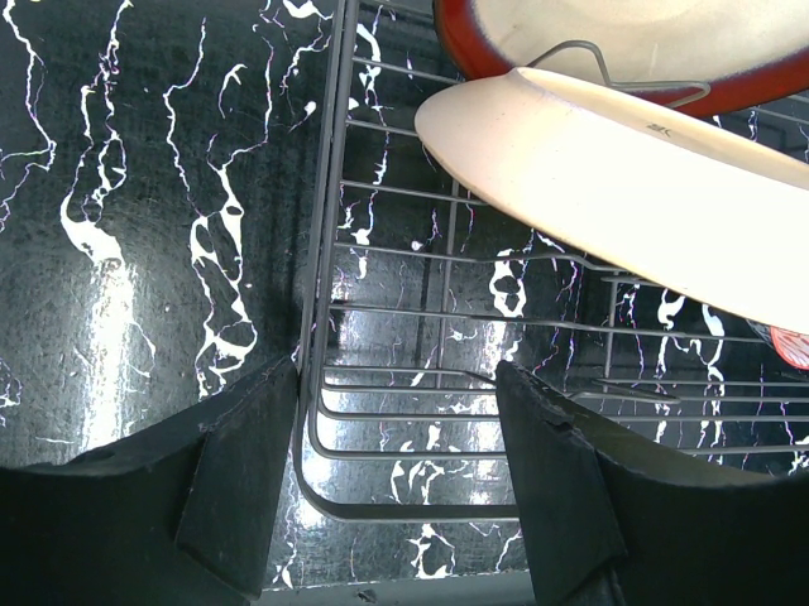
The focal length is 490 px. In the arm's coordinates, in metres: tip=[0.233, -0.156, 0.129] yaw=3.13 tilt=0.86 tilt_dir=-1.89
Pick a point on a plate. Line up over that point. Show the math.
Plate: pixel (632, 215)
Where the gripper would land: (328, 330)
Gap right in the image ~ 0.050 m
Gap up in the image ~ 0.046 m
Image right, in the arm's axes = (cos(yaw), sin(yaw)) = (cos(3.13), sin(3.13)) = (-1.000, 0.012)
Image up, in the arm's axes = (-sin(yaw), cos(yaw)) = (-0.012, -1.000)
Move = gap right * image right + gap up * image up = 0.050 * (-1.000, 0.012) + 0.046 * (-0.012, -1.000) = (-0.051, -0.045) m
Goal = tip + move = (0.233, -0.156) + (-0.051, -0.045) = (0.182, -0.201) m
Distance to move = sqrt((-0.051)**2 + (-0.045)**2) = 0.068 m
Lined up already (within 0.02 m)? 0.068 >= 0.02, so no
